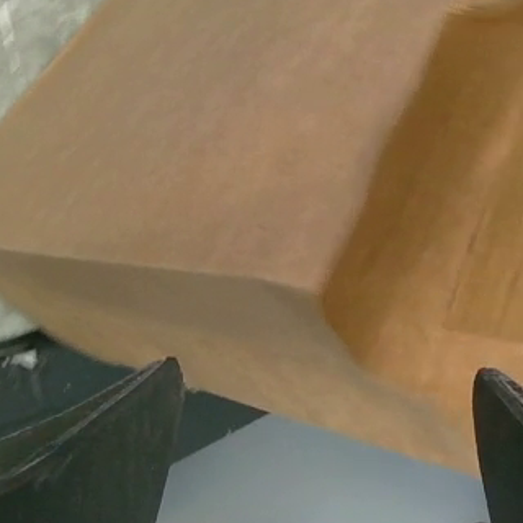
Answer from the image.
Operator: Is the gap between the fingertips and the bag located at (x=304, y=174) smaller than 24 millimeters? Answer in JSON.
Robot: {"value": false}
